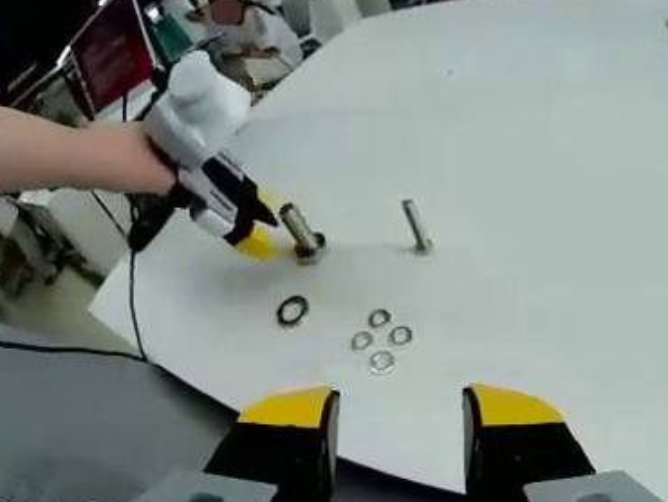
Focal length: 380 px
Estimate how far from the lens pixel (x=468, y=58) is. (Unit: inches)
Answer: 23.7 inches
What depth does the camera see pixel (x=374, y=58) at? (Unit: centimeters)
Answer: 78.2 centimeters
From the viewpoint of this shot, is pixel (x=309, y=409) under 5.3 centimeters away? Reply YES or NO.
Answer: NO
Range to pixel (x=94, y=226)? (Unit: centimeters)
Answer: 181.4 centimeters
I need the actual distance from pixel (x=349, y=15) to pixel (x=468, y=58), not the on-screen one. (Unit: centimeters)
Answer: 320.9 centimeters
